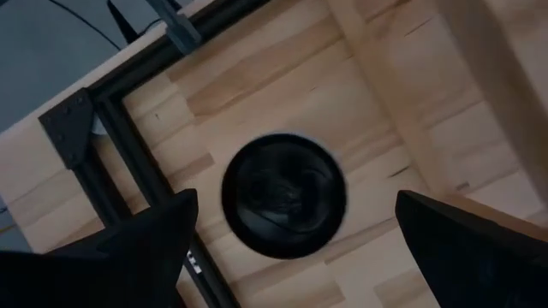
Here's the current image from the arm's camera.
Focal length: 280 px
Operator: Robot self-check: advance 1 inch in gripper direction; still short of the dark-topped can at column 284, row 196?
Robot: No.
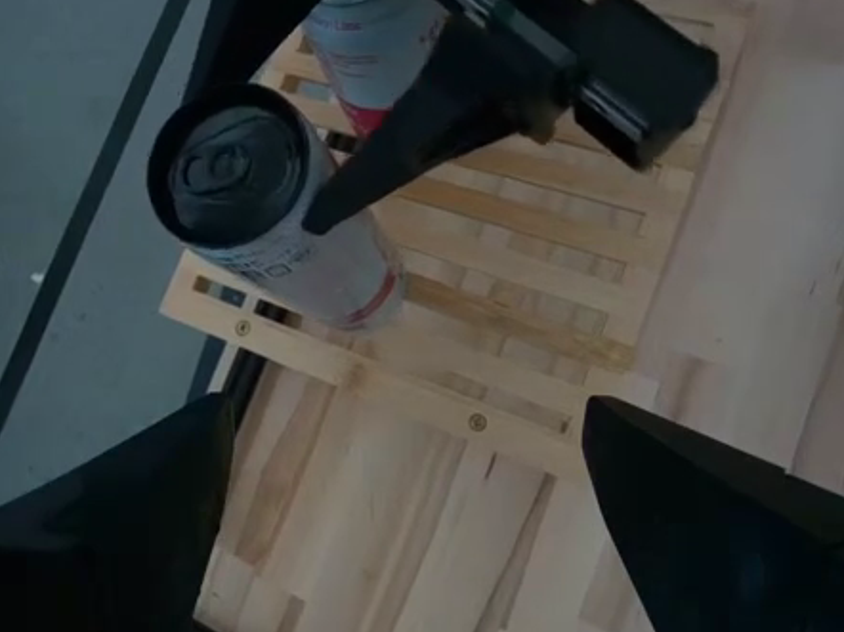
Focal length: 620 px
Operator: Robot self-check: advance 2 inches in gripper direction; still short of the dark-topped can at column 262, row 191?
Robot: Yes.
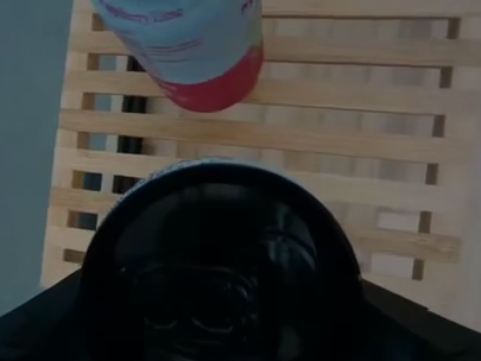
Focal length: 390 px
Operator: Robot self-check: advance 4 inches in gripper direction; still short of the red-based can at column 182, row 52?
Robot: No.
